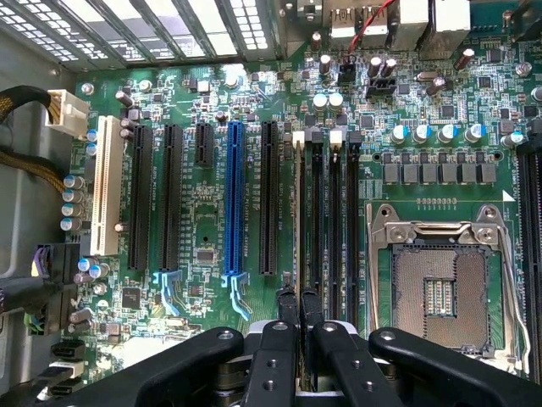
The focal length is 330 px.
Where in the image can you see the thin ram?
(298, 213)

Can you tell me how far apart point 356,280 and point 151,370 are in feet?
0.432

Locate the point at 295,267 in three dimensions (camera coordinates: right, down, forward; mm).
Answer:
(14, 34, 191)

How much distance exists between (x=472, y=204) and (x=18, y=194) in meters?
0.260

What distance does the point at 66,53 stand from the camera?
0.205 meters

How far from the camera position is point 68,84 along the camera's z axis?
0.224 meters

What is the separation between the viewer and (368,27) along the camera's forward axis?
187mm

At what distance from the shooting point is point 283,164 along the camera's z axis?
0.202 m

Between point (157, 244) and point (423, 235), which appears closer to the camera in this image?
point (423, 235)

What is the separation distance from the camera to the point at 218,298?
0.201 meters

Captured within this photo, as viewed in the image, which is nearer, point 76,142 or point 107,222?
point 107,222

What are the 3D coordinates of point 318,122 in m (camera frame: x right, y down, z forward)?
(0.029, -0.051, 0.202)

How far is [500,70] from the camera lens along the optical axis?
190mm

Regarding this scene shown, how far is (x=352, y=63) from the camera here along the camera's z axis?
186 mm

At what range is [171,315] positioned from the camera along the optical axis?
8.03 inches

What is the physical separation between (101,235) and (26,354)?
86mm

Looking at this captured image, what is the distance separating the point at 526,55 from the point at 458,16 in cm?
5.7
